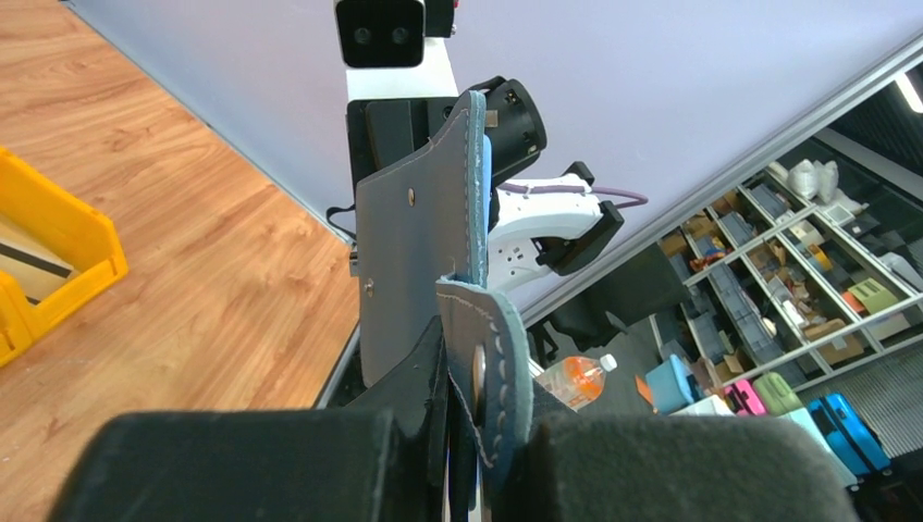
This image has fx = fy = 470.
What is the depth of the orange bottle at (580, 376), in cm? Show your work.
Actual size ≈ 9.6 cm
Endpoints: (568, 358), (595, 399)
Apparent size = √((595 - 568)² + (399 - 358)²) = 49 px
Depth = focal length · actual size / apparent size = 470 · 9.6 / 49 = 92.1 cm
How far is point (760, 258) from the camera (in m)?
5.032
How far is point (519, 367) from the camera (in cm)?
6.9
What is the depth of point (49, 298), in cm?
43.6
